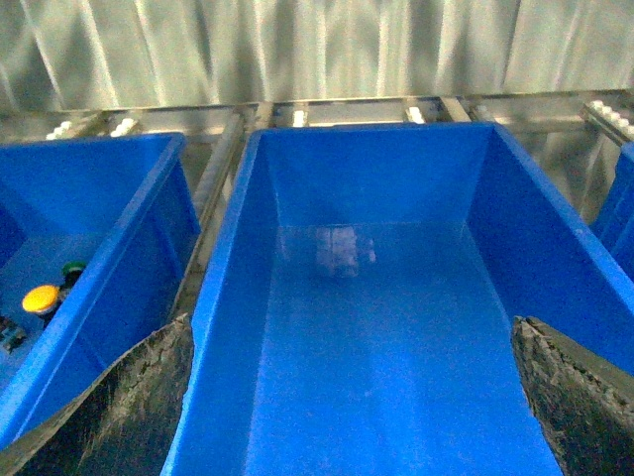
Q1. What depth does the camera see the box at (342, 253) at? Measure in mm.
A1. It's about 622 millimeters away.

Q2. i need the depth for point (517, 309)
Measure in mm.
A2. Depth: 485 millimeters.

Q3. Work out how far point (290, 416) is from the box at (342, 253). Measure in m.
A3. About 0.274 meters, straight-line.

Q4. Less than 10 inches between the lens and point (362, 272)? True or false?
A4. False.

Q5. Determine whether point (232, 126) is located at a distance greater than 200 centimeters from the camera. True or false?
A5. False.

